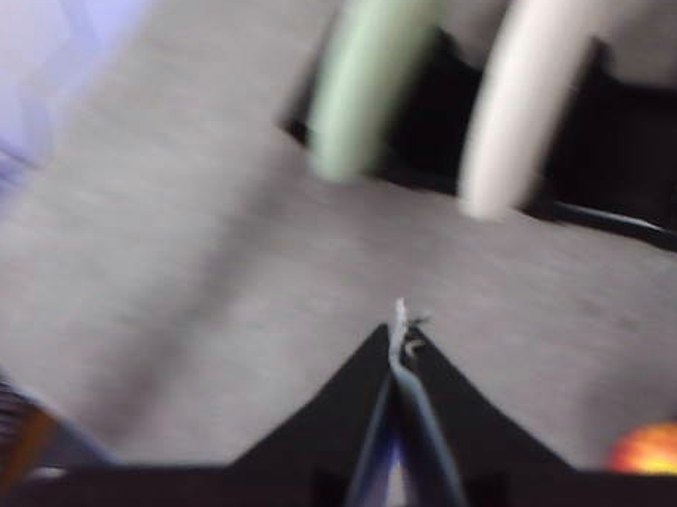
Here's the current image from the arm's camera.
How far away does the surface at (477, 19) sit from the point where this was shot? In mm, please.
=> about 592 millimetres
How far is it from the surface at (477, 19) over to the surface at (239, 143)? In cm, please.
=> about 27.4 centimetres
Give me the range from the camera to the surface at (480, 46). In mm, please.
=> about 578 millimetres
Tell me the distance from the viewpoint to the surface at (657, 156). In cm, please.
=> about 44.2 centimetres
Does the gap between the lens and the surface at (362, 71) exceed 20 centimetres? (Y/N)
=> Y
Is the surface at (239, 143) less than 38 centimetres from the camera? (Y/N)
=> N
